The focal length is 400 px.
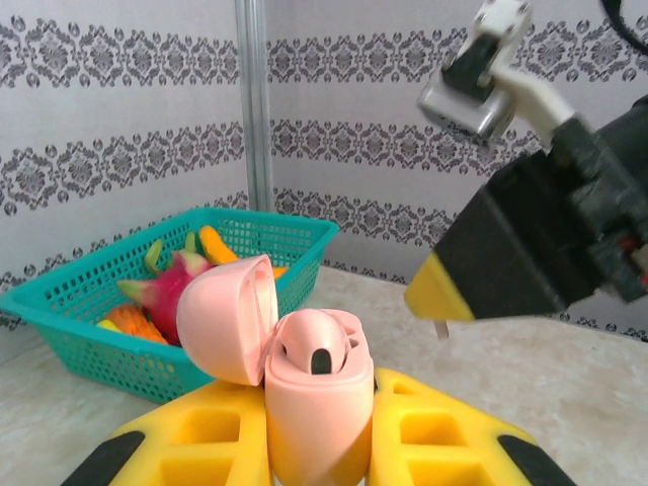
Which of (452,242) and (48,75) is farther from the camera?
(48,75)

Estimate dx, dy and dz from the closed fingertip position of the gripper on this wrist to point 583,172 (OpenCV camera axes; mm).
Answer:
(91, -60, 42)

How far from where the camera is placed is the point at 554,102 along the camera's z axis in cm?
16.3

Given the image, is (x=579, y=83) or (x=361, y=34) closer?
(x=579, y=83)

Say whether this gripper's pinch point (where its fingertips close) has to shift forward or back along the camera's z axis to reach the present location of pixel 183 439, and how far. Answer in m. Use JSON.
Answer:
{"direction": "back", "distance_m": 0.026}

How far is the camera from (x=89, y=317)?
0.480 metres

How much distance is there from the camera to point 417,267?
0.708m

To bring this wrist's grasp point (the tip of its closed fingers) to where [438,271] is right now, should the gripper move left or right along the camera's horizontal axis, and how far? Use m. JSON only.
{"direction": "right", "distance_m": 0.053}

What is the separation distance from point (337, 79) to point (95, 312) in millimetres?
506

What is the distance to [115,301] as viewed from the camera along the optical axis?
51.5 cm

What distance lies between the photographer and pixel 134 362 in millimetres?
367

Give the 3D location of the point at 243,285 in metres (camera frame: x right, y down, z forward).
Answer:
(-0.014, 0.007, 0.074)

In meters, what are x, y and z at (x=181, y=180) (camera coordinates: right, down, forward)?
(-0.223, -0.108, 0.654)

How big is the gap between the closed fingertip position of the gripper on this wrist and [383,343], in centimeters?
42.1

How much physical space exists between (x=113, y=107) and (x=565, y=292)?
56.6cm

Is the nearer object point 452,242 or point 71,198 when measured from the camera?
point 452,242

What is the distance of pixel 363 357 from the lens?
0.073 m

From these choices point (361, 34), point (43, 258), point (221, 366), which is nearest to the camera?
point (221, 366)

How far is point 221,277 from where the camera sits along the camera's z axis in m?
0.074

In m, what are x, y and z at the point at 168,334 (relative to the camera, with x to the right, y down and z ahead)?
(-0.167, 0.099, 0.446)

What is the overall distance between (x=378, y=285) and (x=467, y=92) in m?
0.477

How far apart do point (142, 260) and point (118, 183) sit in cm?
11.3

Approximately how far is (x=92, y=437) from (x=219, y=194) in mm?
459

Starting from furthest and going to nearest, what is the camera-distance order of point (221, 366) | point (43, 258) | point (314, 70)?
point (314, 70) > point (43, 258) > point (221, 366)

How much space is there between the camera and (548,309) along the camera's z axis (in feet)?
0.511

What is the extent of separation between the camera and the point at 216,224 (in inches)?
26.32

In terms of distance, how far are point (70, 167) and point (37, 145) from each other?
44mm
